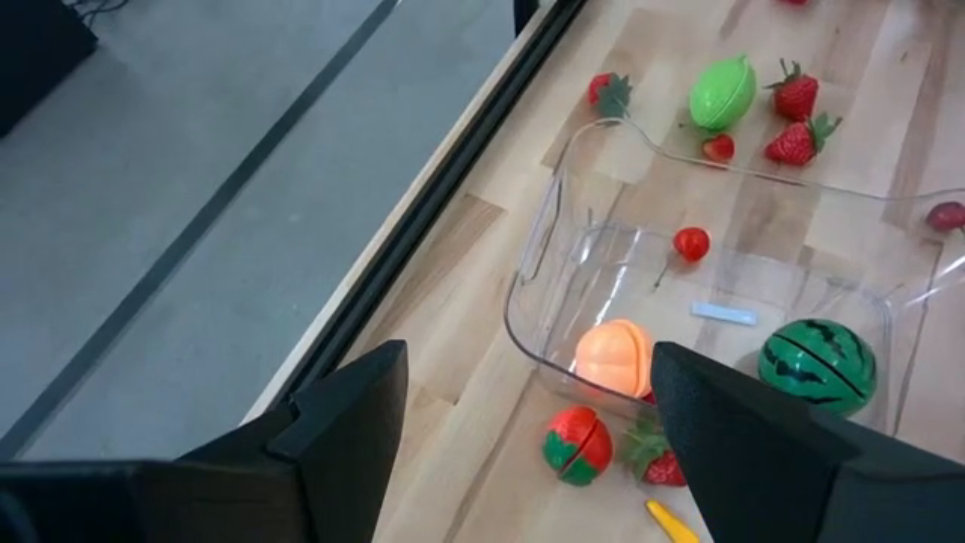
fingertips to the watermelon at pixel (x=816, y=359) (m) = 0.253
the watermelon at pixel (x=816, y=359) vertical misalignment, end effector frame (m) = down 0.086
